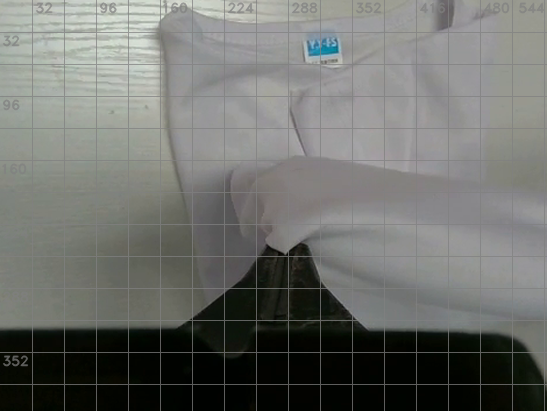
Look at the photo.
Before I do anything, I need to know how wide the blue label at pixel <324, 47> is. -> To fit around the blue label at pixel <324, 47>, the fingers should spread 2.4 cm.
